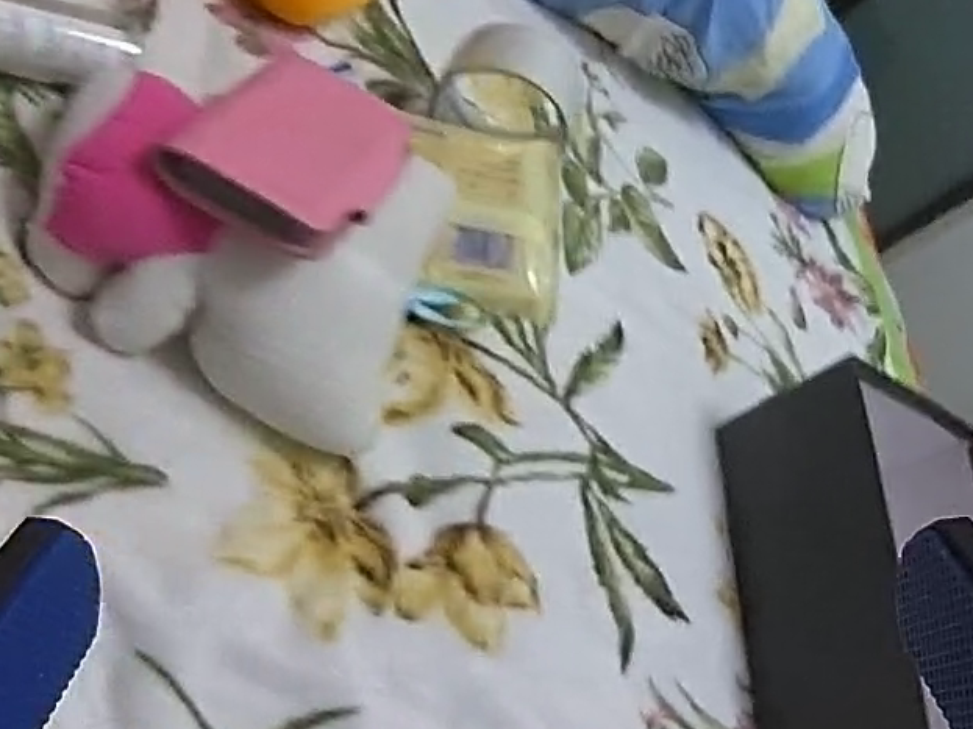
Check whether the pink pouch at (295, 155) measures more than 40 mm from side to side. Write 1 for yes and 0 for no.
1
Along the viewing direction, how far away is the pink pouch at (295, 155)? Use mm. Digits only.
361
